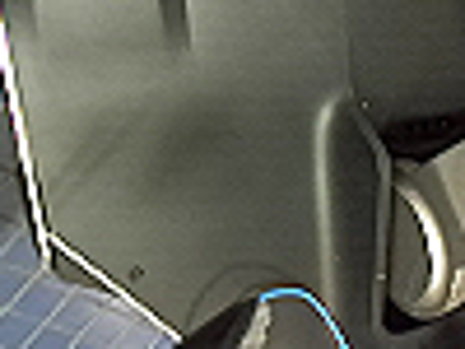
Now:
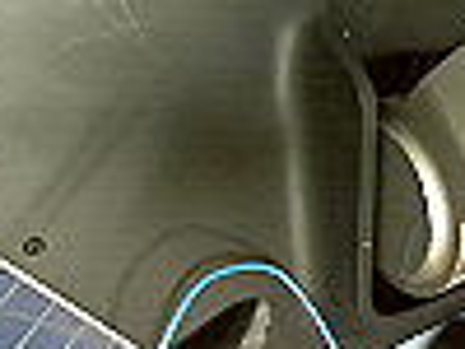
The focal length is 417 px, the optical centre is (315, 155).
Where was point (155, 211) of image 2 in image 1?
[221, 248]
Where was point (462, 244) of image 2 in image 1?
[454, 278]
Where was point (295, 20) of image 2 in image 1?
[328, 106]
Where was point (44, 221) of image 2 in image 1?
[145, 255]
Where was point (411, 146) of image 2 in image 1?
[416, 203]
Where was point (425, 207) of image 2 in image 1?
[426, 249]
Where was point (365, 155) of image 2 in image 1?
[380, 208]
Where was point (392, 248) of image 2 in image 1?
[400, 280]
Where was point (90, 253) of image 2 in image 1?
[174, 280]
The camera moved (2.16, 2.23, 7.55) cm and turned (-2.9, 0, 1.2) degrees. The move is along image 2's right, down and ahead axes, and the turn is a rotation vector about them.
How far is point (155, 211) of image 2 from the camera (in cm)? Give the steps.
Same point in image 1: (221, 248)
Lens distortion: small
Without the rotation = (221, 248) rotated by (2.9, 0, -1.2) degrees = (224, 228)
Parallax in x = 224 - 155 = 69 px
Pixels from centre = 224 - 315 = -91 px
Depth = (focal length · move right - pixels from centre · move ahead) / parallax = (417 · 2.16 - (-91) · 7.55) / 69 = (900.72 - (-687.05)) / 69 = 1587.77 / 69 = 23.0 cm
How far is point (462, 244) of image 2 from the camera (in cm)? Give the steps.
Same point in image 1: (454, 278)
Lens distortion: small
Without the rotation = (454, 278) rotated by (2.9, 0, -1.2) degrees = (454, 252)
Parallax in x = 454 - 462 = -8 px, too small to triangulate
Depth ≈ 22.1 cm
